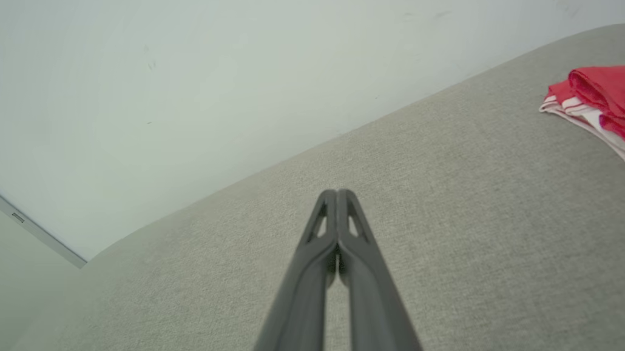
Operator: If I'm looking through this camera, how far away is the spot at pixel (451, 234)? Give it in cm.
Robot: About 21.2 centimeters from the camera.
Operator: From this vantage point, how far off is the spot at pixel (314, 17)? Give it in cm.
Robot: It's about 54.6 centimeters away.
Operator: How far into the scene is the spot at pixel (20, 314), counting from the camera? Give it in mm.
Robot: 851 millimeters, roughly.
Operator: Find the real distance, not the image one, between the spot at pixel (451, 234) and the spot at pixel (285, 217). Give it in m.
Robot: Just about 0.189 meters.
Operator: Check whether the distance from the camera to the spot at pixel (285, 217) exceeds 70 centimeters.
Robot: nope
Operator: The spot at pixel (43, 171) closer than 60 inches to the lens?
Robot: yep
